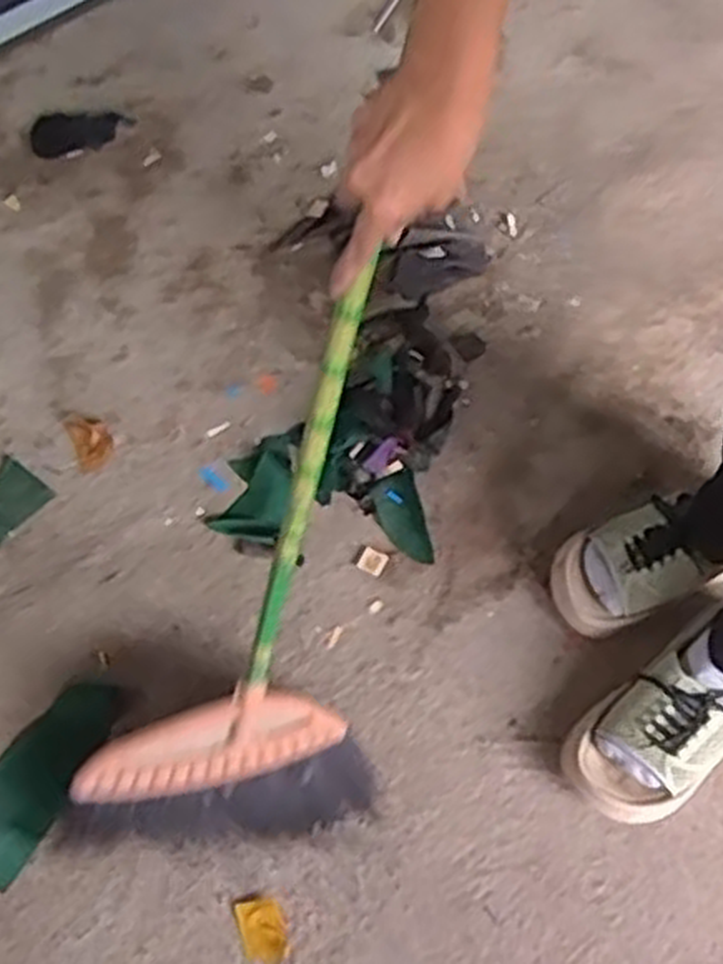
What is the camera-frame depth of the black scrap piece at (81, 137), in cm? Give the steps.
Edges: (28, 144), (134, 121)
True span parallel to the image plane ≈ 13.4 cm
Span in pixels = √((134 - 28)² + (144 - 121)²) = 108 px
Focal length ≈ 970 px
Distance = focal length · true span / span in pixels = 970 · 13.4 / 108 = 120.4 cm
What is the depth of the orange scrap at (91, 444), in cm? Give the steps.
Edges: (72, 415), (93, 471)
True span parallel to the image plane ≈ 6.3 cm
Span in pixels = √((93 - 72)² + (471 - 415)²) = 60 px
Distance = focal length · true span / span in pixels = 970 · 6.3 / 60 = 101.8 cm
